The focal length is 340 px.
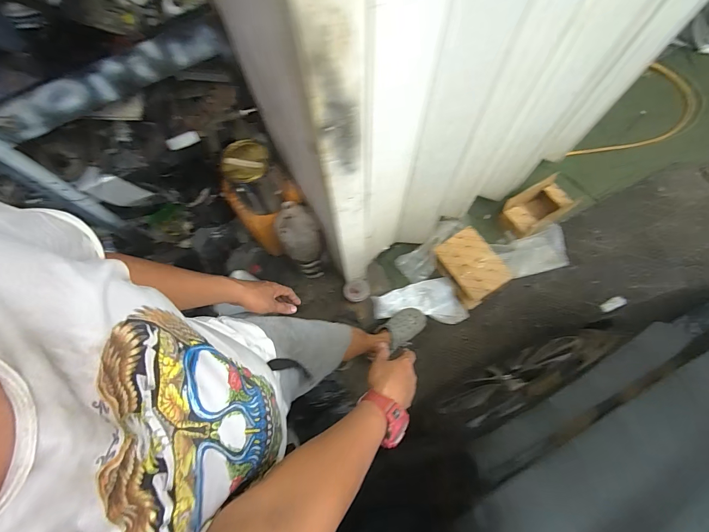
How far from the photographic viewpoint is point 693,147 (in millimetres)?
1681

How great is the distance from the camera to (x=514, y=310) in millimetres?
1428

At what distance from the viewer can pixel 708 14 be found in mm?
1673

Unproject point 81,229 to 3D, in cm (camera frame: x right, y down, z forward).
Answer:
(-28.5, -3.8, 35.0)

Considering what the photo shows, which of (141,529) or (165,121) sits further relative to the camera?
(165,121)

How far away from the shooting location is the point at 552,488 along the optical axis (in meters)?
0.53

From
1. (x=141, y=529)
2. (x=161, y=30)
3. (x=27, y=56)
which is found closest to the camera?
(x=141, y=529)

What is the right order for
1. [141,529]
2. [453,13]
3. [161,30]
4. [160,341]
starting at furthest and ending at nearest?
[161,30], [453,13], [160,341], [141,529]

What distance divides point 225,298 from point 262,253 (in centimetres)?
92.3

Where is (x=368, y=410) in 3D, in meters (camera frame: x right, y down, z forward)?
(0.019, 0.202, 0.470)

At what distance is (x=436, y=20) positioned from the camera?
1.784ft

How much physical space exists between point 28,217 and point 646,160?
2268 mm

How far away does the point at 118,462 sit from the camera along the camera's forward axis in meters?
0.22

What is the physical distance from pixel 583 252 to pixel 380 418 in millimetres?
1486

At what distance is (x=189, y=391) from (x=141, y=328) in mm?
78

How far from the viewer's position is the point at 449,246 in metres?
1.43

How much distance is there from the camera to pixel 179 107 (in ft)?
3.64

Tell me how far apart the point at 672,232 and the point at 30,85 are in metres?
2.28

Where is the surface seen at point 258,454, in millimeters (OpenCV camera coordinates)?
(-114, 224, 399)

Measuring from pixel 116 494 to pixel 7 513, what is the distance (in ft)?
0.20

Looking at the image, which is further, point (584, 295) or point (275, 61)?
point (584, 295)

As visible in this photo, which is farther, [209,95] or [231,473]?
[209,95]

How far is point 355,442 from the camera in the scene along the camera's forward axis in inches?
15.90
